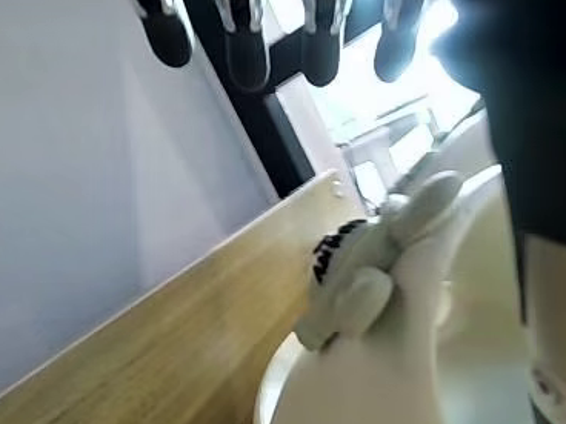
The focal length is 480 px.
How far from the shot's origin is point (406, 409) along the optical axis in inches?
3.48

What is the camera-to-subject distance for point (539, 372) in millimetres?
80

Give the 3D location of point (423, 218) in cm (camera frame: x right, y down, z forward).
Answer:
(3.1, 0.2, 10.5)

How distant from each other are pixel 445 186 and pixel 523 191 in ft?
0.129

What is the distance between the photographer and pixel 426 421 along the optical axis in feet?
0.280

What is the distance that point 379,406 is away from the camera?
9.2cm

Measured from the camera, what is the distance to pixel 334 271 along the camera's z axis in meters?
0.114

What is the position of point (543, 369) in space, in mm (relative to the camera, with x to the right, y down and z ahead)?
(44, 27, 78)

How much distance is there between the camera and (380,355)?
3.80 inches

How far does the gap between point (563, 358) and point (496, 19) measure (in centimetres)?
5.3

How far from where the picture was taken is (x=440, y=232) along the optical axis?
0.104 m

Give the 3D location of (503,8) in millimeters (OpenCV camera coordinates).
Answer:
(24, -22, 55)

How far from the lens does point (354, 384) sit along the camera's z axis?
0.322ft

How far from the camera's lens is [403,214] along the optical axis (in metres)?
0.107
